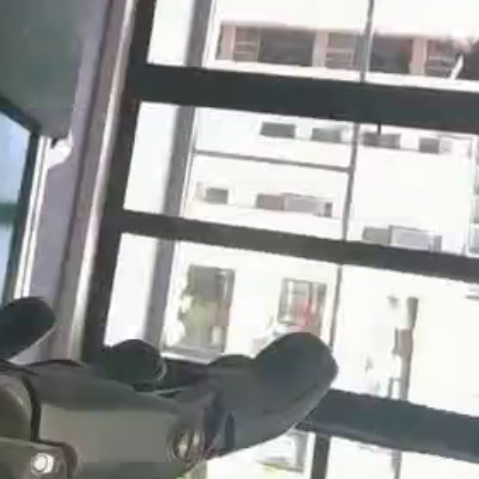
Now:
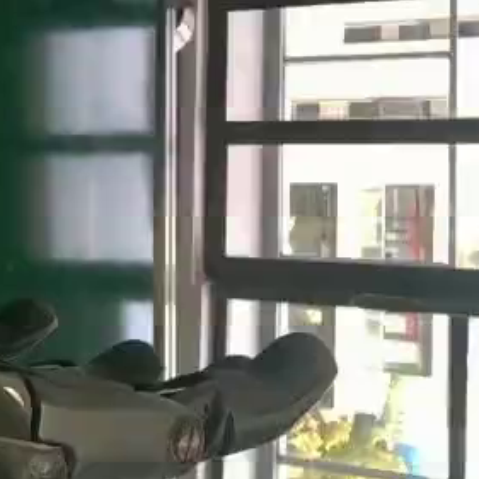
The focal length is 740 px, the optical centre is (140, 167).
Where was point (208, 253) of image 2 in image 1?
[87, 339]
